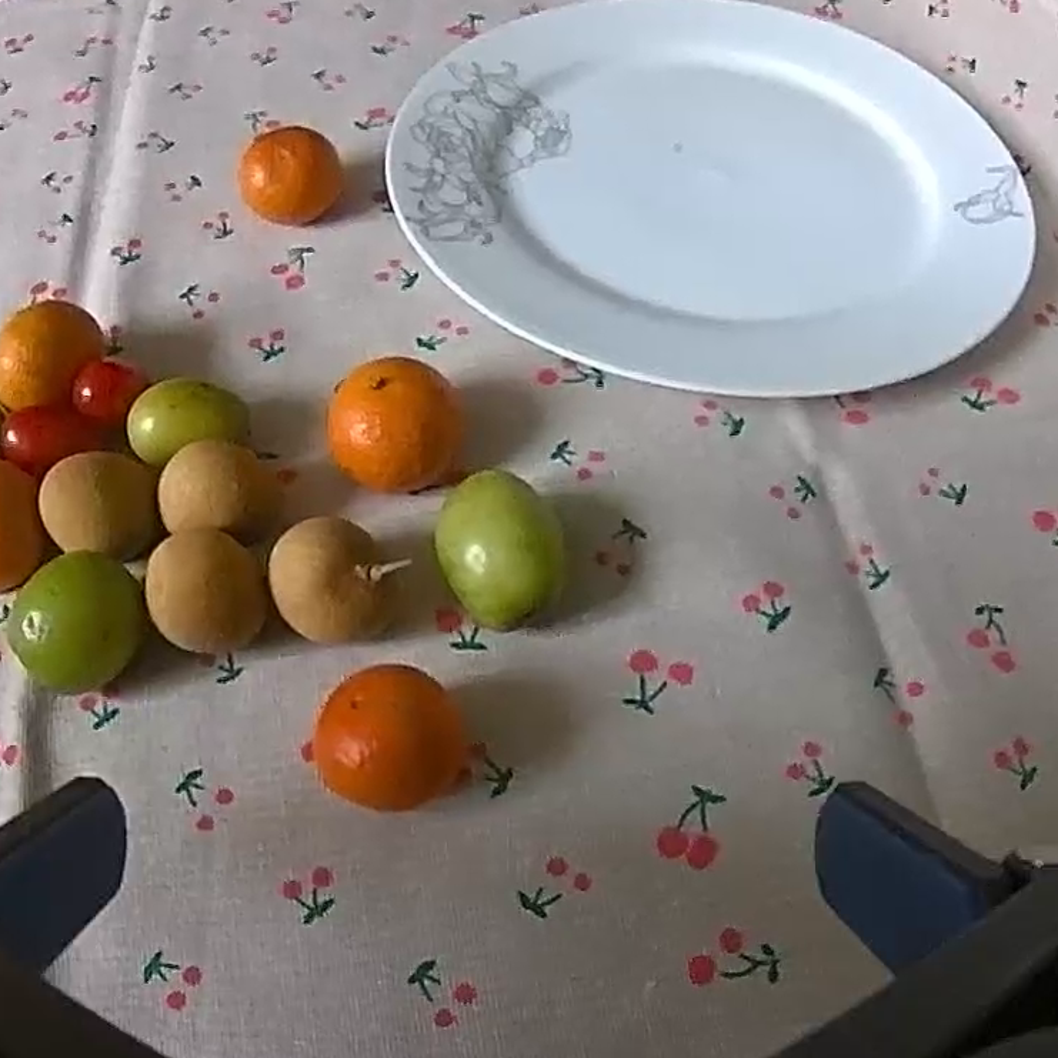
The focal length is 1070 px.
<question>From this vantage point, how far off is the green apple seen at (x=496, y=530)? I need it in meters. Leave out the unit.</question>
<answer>0.22</answer>
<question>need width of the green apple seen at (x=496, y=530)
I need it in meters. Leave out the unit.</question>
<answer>0.03</answer>
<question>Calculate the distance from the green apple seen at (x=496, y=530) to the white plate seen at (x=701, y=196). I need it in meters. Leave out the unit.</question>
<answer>0.15</answer>
